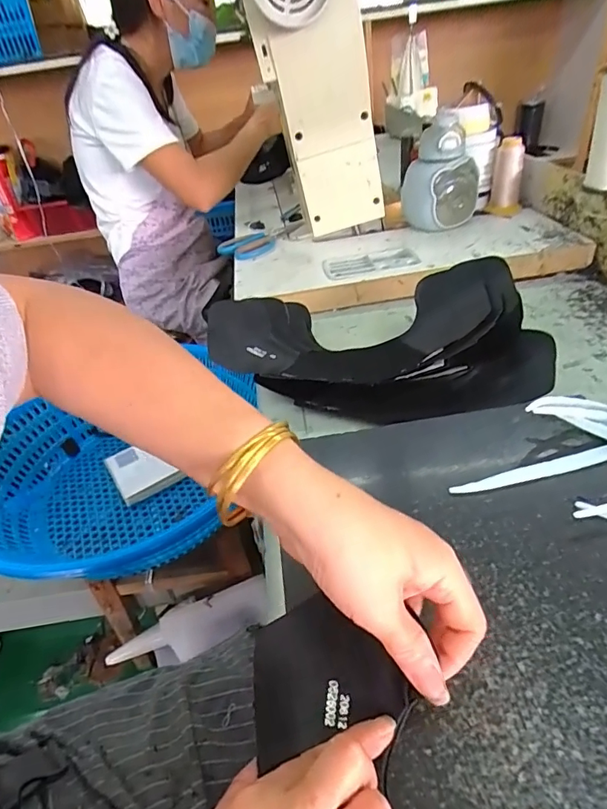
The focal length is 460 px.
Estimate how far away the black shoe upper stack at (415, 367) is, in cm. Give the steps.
Edges: (213, 359), (523, 308)
Physical size ≈ 34.6 cm
Size in the image = sqrt((523 - 213)^2 + (359 - 308)^2) = 314 px
Depth = focal length * physical size / size in the image = 460 * 34.6 / 314 = 50.7 cm
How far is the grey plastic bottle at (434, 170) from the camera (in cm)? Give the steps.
Edges: (445, 108), (436, 232)
Physical size ≈ 20.8 cm
Size in the image = sqrt((445 - 436)^2 + (232 - 108)^2) = 124 px
Depth = focal length * physical size / size in the image = 460 * 20.8 / 124 = 77.2 cm
